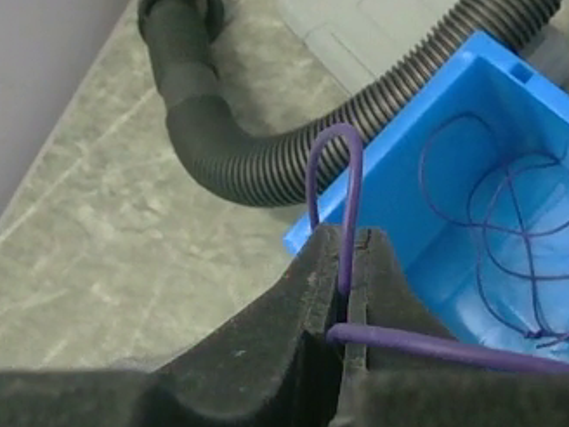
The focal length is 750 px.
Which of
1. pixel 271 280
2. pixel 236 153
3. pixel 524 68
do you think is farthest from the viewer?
pixel 271 280

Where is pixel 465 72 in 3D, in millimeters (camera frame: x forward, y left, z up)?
(373, -93, 72)

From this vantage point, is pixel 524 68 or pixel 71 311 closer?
pixel 524 68

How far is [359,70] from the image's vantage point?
19.11 inches

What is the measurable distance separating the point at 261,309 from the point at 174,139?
427mm

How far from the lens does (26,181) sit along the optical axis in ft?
2.244

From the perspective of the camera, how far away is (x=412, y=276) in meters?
0.473

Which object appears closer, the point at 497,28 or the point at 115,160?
the point at 497,28

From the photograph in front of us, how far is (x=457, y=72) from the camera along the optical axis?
1.227ft

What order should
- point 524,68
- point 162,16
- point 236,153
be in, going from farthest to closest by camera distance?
point 162,16 → point 236,153 → point 524,68

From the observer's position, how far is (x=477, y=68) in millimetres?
377

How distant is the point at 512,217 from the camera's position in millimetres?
448

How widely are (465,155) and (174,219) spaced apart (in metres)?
0.249

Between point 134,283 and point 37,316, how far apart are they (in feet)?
0.310

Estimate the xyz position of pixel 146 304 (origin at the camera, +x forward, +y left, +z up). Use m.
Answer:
(0.576, 0.098, -0.065)

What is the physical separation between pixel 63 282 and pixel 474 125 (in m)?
0.364

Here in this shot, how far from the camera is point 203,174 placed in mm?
499

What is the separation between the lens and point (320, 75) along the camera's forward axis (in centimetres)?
55.6

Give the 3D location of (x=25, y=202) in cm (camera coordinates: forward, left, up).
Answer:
(67.4, 21.8, 1.2)

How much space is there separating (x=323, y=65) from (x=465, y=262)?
163 millimetres

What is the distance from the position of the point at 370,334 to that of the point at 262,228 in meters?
0.456

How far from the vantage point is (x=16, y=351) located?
626 millimetres
